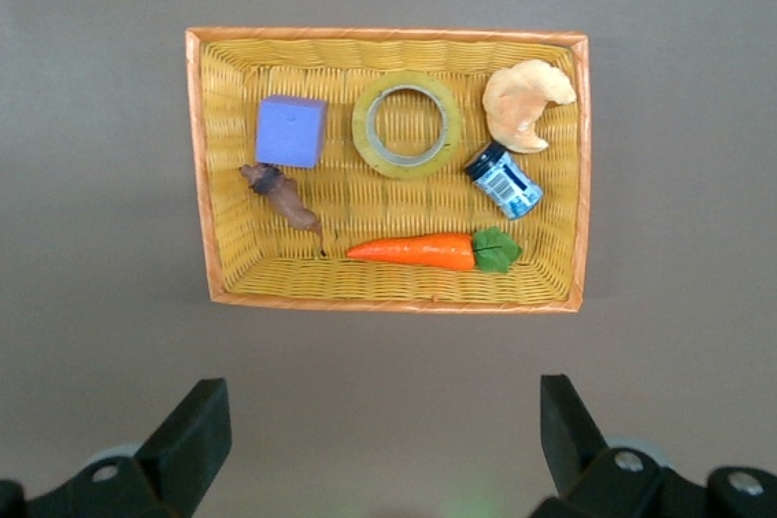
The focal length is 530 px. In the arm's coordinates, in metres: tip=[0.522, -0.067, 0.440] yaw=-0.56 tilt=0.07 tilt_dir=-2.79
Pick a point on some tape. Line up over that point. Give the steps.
Tape: pixel (404, 167)
Where the gripper would land: (423, 178)
Error right in the picture ≈ -0.017 m
Error up in the picture ≈ 0.018 m
Picture right, in the arm's axes = (cos(yaw), sin(yaw)) = (cos(-0.56), sin(-0.56)) = (0.847, -0.531)
Picture up, in the arm's axes = (-sin(yaw), cos(yaw)) = (0.531, 0.847)
Move = error right × picture right + error up × picture up = -0.017 × (0.847, -0.531) + 0.018 × (0.531, 0.847) = (-0.005, 0.024) m
Goal = tip + move = (0.522, -0.067) + (-0.005, 0.024) = (0.517, -0.043) m
Length of the move = √((-0.005)² + 0.024²) = 0.025 m
Lined up to begin with (within 0.02 m)? 0.025 ≥ 0.02, so no
